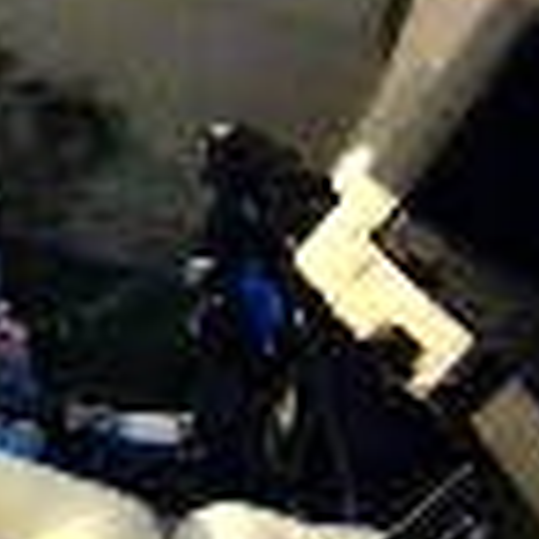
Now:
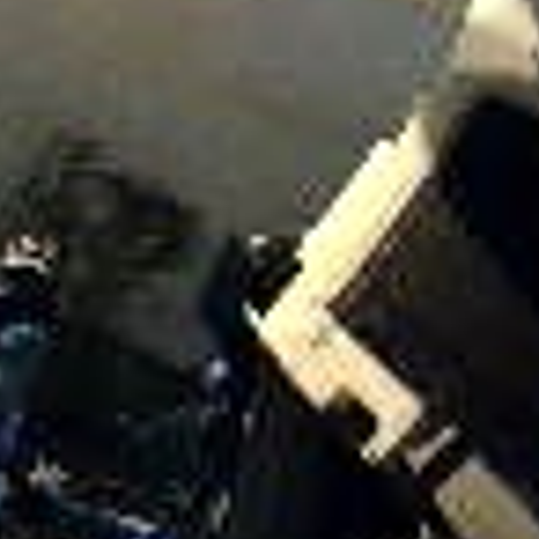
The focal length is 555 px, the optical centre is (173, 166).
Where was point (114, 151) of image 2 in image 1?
[33, 60]
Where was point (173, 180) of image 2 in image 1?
[99, 83]
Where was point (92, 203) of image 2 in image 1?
[12, 114]
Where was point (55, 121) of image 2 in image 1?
out of view
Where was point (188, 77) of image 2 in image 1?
out of view
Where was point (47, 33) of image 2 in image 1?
out of view
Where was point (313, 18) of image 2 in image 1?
out of view
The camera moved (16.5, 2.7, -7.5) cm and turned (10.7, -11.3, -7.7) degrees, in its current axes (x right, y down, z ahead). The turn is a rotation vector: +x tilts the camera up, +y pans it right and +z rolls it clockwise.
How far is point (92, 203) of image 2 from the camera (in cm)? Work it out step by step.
In image 1: (12, 114)
Lens distortion: small
Corrected for the turn = (12, 114) rotated by (-10.7, 11.3, 7.7) degrees = (127, 205)
Disparity in x = 127 − 92 = 35 px
Pixels from centre = 127 − 173 = -46 px
Depth = (focal length × move right − pixels from centre × move ahead) / disparity = (555 × 16.5 − (-46) × (-7.5)) / 35 = (9157.5 − 345) / 35 = 8812.5 / 35 = 251.8 cm
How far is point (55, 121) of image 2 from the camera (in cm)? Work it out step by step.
In image 1: out of view, so can't triangulate
Depth by eye ≈ 242.0 cm
